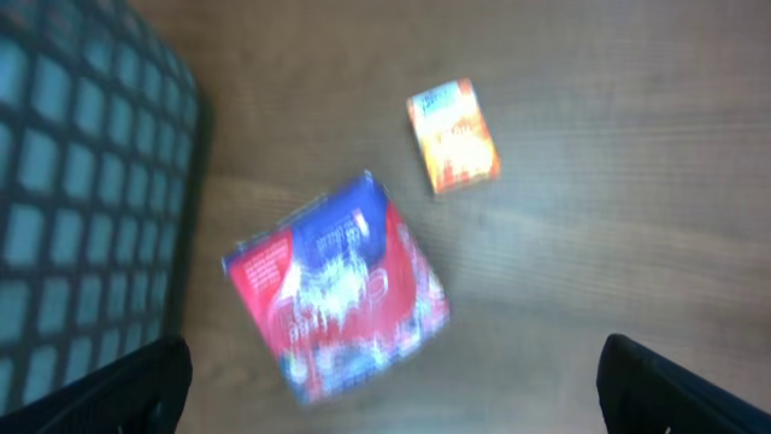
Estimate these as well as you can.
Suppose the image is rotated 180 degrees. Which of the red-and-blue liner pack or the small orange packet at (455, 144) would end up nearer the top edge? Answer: the red-and-blue liner pack
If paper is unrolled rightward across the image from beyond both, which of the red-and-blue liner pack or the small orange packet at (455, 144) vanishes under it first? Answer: the red-and-blue liner pack
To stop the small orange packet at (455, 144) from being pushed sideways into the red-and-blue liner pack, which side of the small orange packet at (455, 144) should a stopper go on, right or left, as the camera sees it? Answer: left
